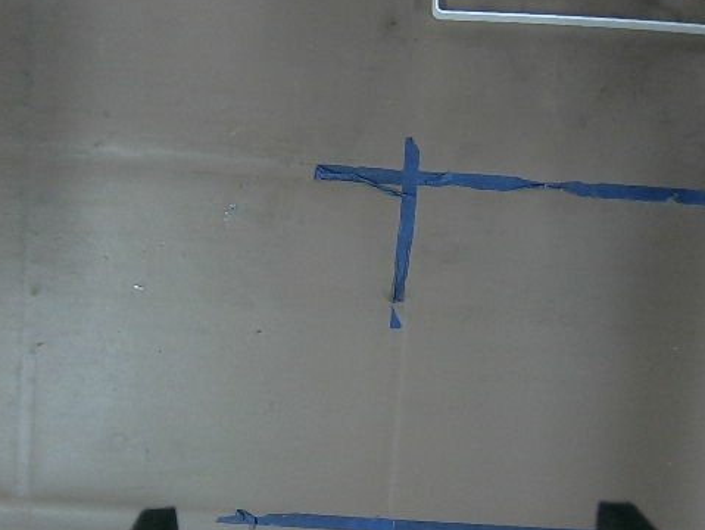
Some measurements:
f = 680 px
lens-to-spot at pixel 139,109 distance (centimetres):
44.7
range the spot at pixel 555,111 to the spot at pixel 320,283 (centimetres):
19.4
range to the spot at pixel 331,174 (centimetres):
45.7
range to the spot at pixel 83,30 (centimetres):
44.2
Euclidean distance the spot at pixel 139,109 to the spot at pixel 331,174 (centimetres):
13.3
